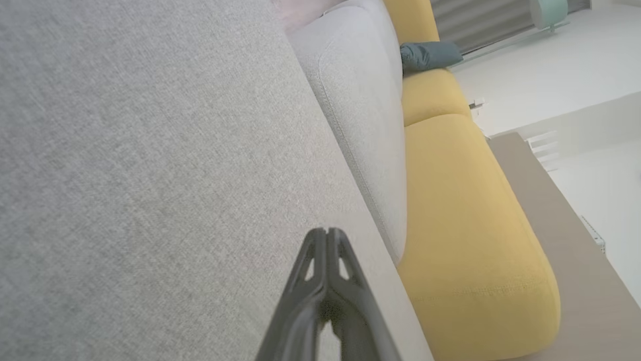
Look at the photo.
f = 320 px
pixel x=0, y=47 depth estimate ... 0.12 m
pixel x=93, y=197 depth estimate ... 0.13 m
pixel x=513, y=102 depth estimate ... 2.10 m
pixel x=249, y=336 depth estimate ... 0.18 m
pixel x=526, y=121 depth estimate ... 1.85 m
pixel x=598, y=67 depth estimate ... 2.02 m
